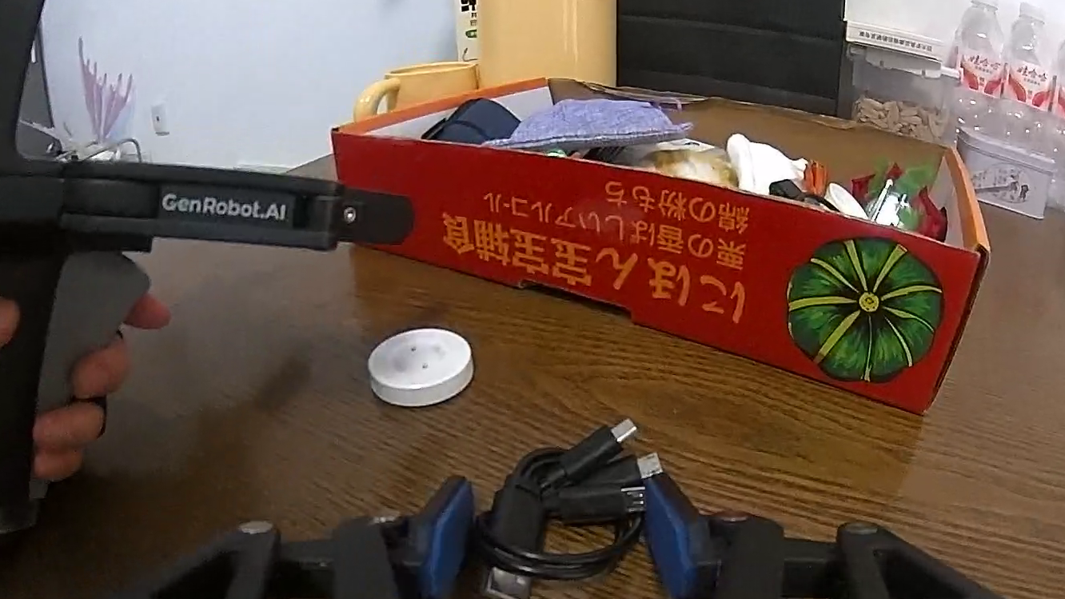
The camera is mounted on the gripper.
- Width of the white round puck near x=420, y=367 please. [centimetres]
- I'd estimate 4.0 centimetres.
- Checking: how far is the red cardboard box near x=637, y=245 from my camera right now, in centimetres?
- Depth: 23.8 centimetres.
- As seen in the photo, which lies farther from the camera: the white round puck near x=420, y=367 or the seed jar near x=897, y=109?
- The farther one is the seed jar.
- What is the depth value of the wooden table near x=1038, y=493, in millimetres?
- Its depth is about 164 millimetres.
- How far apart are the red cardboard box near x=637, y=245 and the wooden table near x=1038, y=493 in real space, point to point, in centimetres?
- ~19.1 centimetres
